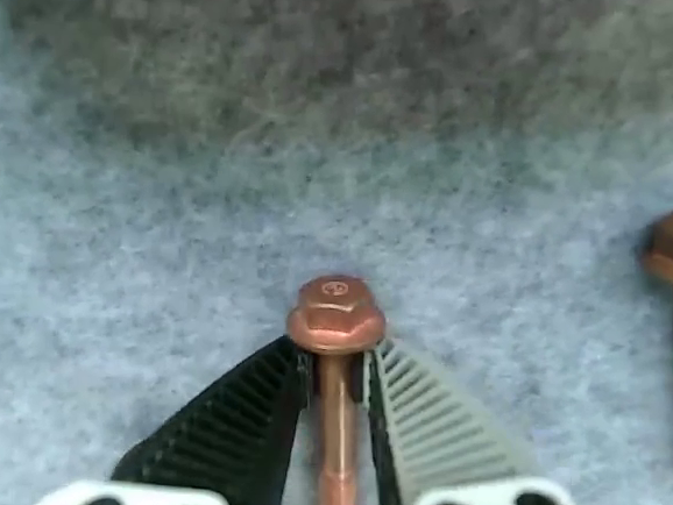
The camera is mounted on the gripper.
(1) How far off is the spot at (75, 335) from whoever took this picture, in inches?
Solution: 4.2
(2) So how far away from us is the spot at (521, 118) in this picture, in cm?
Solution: 9.1
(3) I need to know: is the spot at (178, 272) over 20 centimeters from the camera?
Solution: No
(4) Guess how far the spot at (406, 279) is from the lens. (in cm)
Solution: 10.4
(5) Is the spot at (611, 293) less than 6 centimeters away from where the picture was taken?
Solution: No
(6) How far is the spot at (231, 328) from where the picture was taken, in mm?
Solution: 108
